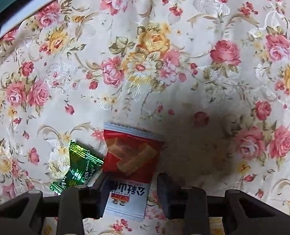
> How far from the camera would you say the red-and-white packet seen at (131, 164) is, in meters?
0.144 m from the camera.
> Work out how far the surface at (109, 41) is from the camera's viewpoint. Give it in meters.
0.175 m.
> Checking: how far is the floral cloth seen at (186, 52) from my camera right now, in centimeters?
The camera is 16.2 cm from the floral cloth seen at (186, 52).
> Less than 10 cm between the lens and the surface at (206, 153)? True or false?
false
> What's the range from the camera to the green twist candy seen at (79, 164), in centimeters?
17.3 cm, roughly.
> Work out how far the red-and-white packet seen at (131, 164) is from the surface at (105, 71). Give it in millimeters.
Close to 81 mm.
